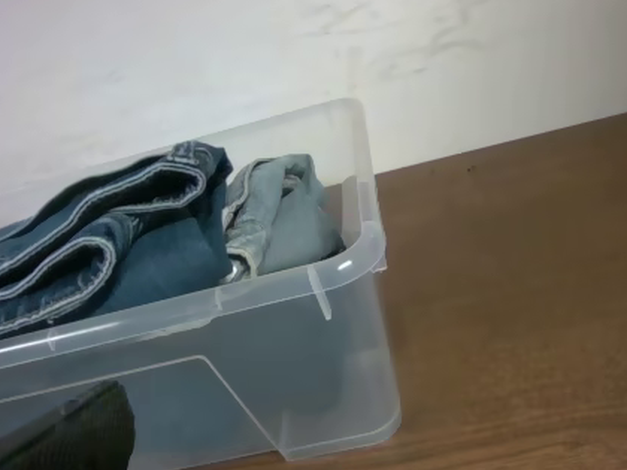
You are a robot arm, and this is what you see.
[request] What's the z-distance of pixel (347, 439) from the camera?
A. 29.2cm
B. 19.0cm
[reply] A.
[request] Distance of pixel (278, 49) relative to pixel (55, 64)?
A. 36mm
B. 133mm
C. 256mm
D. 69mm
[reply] C.
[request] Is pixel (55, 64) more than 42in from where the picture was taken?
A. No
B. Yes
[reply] A.
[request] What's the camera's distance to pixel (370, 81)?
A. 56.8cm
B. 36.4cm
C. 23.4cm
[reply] A.
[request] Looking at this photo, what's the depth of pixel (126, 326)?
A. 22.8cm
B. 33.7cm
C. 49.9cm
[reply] A.
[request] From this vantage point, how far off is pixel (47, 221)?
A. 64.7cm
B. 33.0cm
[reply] B.
